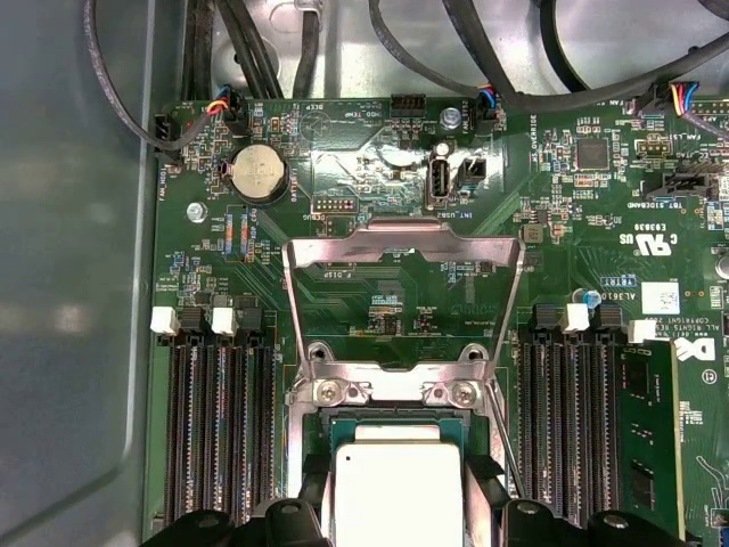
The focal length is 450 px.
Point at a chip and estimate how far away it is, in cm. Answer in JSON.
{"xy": [594, 156], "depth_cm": 16.4}
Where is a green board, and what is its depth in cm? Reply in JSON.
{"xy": [563, 185], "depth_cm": 16.4}
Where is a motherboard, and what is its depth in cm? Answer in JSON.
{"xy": [606, 344], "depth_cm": 14.9}
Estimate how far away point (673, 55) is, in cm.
18.1
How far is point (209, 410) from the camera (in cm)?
16.0
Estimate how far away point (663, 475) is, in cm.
12.9
